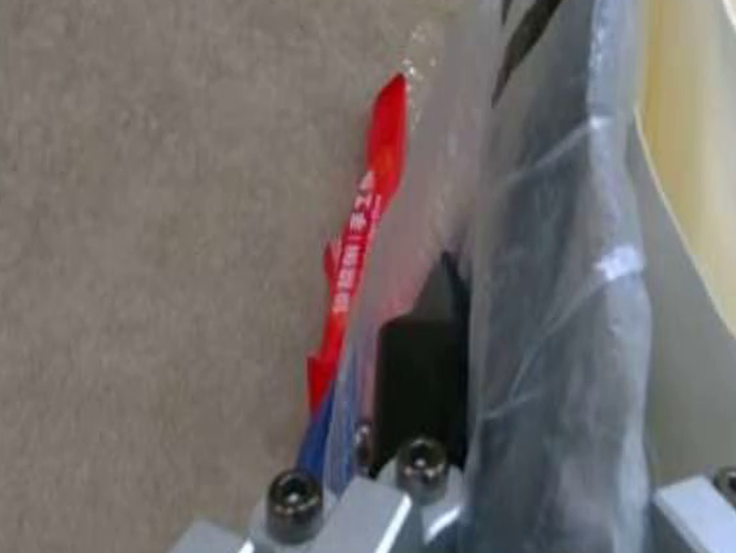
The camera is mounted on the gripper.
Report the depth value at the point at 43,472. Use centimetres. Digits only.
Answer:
40.5
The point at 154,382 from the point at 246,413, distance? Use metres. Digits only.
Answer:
0.062
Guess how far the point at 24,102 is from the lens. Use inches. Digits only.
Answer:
19.2
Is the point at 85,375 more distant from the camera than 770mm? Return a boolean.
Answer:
false
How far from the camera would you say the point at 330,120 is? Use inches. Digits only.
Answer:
21.2
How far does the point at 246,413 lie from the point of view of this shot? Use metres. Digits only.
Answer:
0.442
